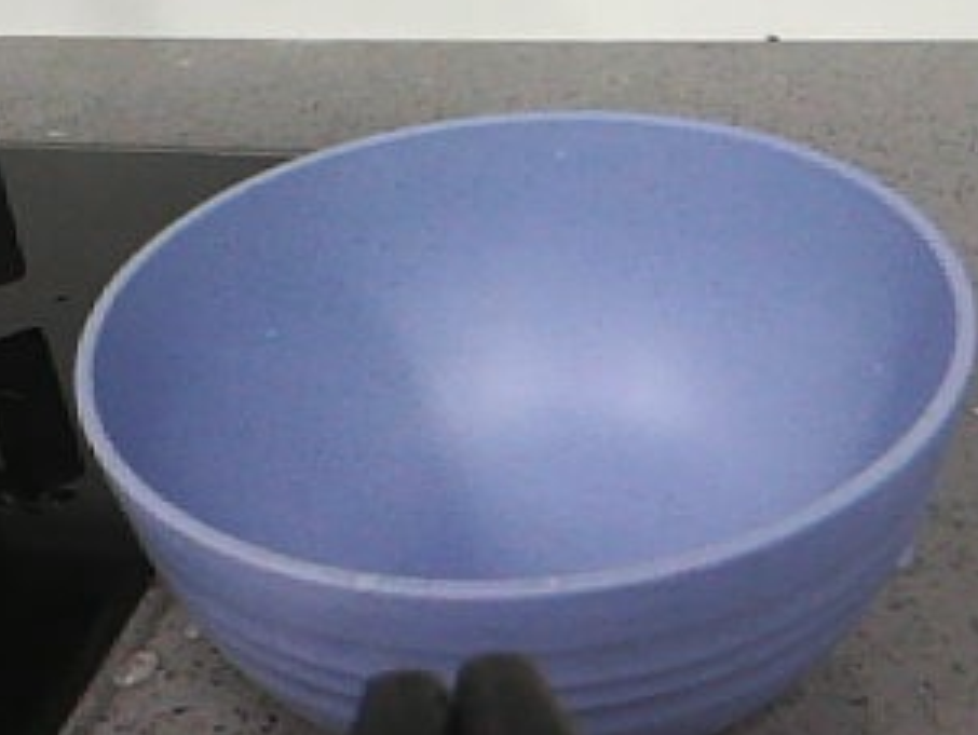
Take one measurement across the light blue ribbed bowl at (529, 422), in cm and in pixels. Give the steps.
Physical span ≈ 13.5 cm
Edges: (74, 361), (934, 482)
Apparent span = √((934 - 74)² + (482 - 361)²) = 868 px
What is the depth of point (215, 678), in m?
0.30
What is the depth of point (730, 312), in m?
0.32
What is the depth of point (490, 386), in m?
0.33
